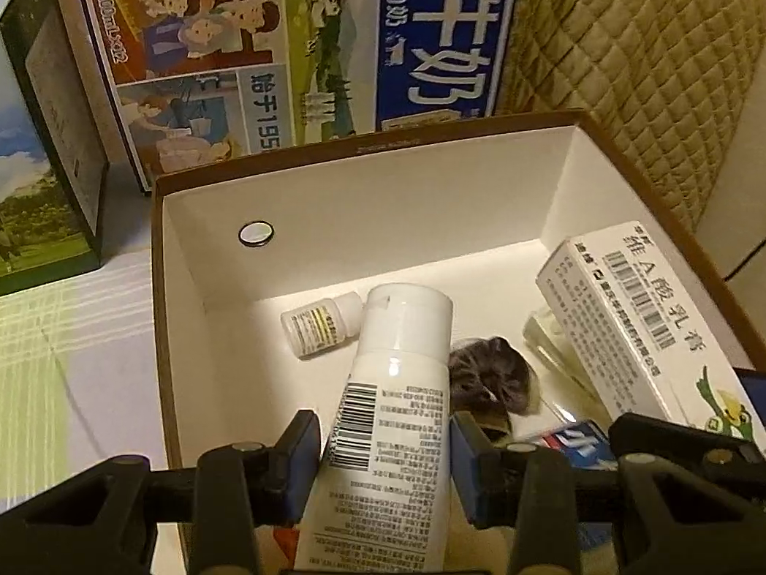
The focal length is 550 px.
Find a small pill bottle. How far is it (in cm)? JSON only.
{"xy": [321, 325], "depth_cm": 31.3}
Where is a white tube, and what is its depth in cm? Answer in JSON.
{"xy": [390, 412], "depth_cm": 14.5}
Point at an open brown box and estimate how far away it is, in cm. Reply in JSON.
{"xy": [370, 149], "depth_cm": 27.6}
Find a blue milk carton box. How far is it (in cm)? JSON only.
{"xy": [313, 18], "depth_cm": 30.9}
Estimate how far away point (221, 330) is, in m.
0.329
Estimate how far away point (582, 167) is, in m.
0.315
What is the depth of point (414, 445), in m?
0.141
